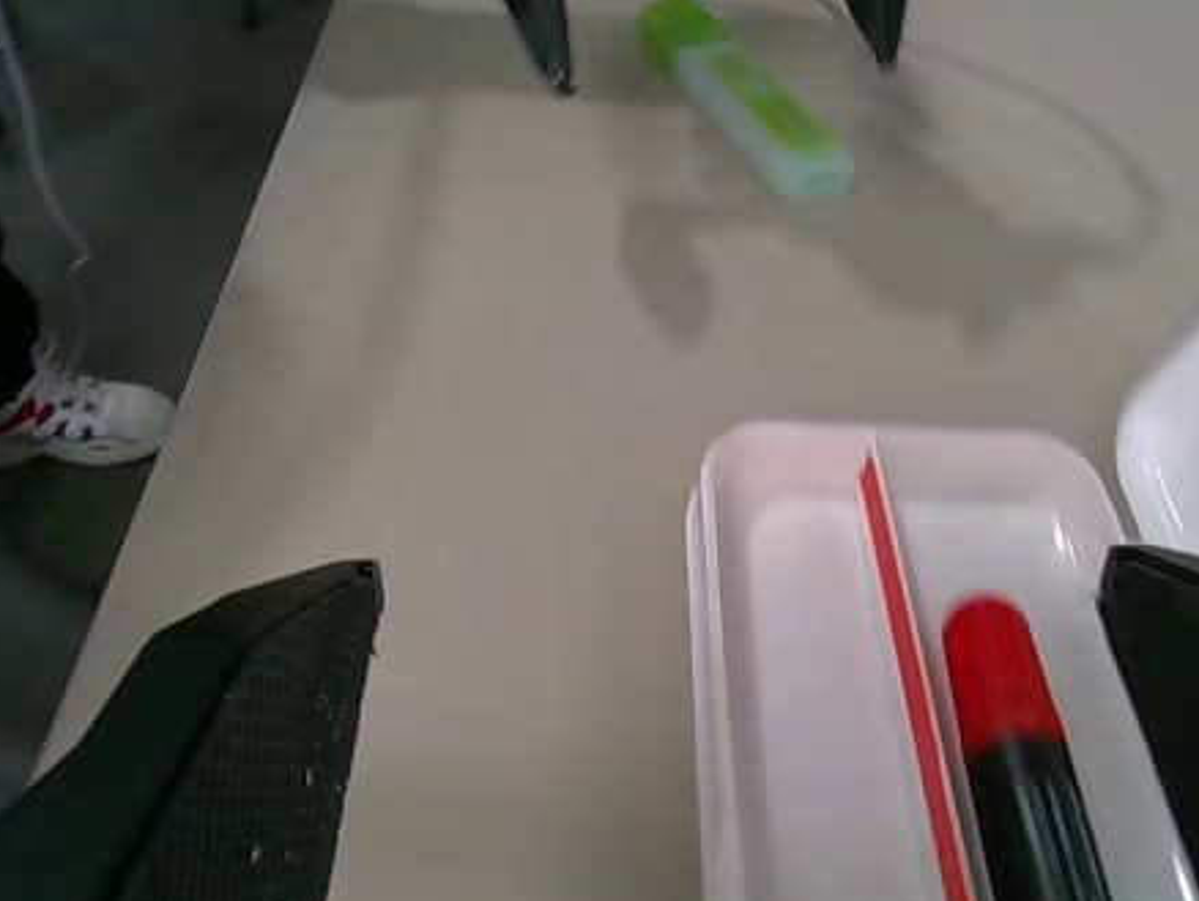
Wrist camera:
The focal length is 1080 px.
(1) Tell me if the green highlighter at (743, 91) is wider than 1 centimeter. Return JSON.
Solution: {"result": true}
